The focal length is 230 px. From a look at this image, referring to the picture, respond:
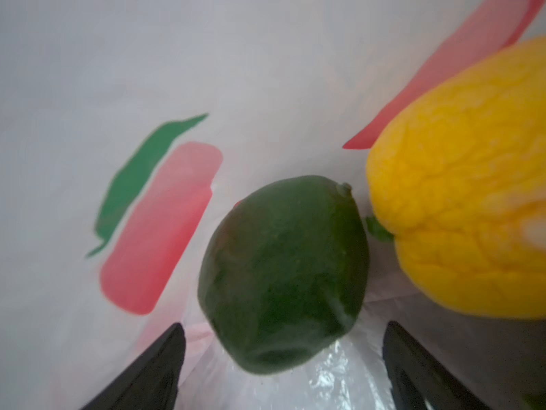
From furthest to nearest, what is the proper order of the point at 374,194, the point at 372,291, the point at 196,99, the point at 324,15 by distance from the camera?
the point at 196,99
the point at 324,15
the point at 372,291
the point at 374,194

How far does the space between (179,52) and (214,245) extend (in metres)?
0.21

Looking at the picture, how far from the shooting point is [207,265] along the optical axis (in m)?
0.10

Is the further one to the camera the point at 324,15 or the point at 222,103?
the point at 222,103

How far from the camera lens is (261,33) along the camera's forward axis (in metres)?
0.17

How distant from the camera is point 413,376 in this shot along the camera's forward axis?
0.237 feet

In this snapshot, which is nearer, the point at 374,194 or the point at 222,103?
the point at 374,194

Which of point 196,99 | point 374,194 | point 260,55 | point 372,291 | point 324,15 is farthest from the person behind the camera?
point 196,99

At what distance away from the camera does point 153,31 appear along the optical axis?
258 mm

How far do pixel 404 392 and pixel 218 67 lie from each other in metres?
0.22

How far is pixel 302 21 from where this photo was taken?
0.15 metres

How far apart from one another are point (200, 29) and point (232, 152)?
12.2cm

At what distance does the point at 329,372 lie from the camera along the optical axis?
12.0cm

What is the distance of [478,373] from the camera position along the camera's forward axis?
8.5 centimetres

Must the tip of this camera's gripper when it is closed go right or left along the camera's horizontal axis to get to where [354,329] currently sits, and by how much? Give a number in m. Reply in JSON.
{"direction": "right", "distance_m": 0.037}

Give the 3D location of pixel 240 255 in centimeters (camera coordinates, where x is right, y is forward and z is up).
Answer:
(-1.2, 8.7, -1.8)

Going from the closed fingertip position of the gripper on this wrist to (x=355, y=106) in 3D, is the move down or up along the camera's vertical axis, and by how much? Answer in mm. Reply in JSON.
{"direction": "up", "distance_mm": 99}

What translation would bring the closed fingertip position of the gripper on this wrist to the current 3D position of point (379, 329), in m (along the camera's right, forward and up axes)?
(0.047, 0.012, -0.006)

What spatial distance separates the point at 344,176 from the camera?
4.81 inches

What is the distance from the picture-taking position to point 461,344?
0.292ft

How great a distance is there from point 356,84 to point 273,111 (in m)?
0.06

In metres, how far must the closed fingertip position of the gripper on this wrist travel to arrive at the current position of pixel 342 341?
0.04

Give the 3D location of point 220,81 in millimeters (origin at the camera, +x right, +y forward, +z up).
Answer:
(-41, 187, 94)

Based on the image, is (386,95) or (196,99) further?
(196,99)

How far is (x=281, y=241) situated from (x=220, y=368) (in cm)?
13.4

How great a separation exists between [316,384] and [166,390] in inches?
3.11

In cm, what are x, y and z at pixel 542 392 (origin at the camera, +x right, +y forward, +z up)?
(9.3, 7.5, -6.1)
